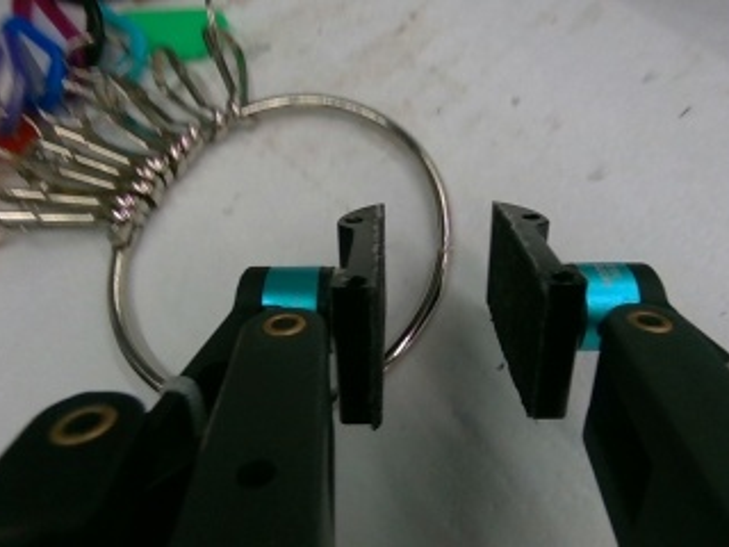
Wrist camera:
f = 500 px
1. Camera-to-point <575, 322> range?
approx. 7 cm
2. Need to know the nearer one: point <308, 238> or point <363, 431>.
point <363, 431>
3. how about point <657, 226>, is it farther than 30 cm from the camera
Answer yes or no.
no
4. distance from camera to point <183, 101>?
approx. 15 cm
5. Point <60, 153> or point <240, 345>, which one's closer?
point <240, 345>
